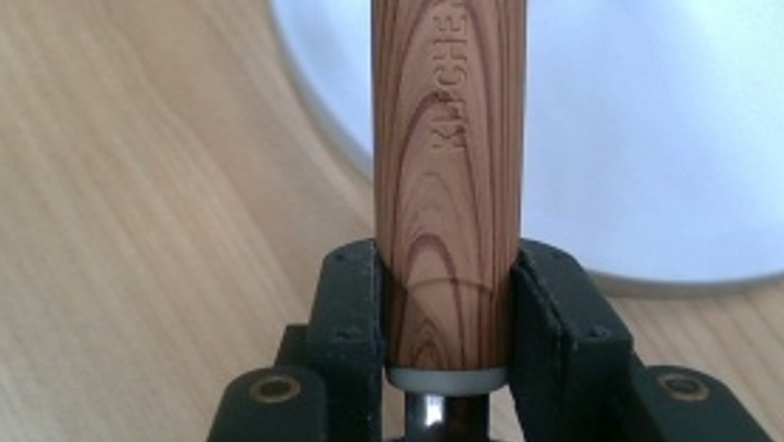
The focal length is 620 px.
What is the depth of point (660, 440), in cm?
6.3
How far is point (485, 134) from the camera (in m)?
0.089
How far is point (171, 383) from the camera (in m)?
0.141
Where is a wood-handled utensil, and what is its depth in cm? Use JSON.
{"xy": [448, 117], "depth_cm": 8.8}
